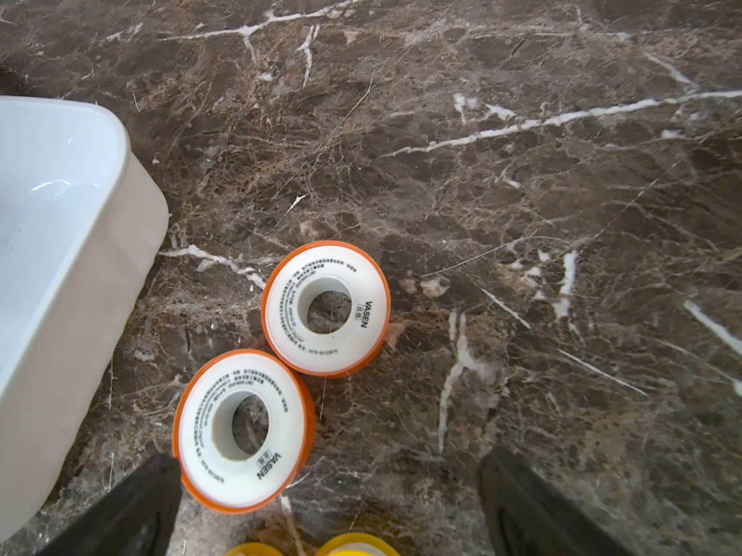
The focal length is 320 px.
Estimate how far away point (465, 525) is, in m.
0.15
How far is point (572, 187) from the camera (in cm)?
19.7
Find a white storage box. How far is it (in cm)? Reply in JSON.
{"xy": [20, 209], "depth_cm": 24.8}
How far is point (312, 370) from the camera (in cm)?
16.6
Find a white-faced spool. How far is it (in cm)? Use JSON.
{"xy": [325, 267], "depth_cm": 18.5}
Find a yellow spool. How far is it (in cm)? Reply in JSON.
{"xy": [354, 551], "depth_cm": 13.6}
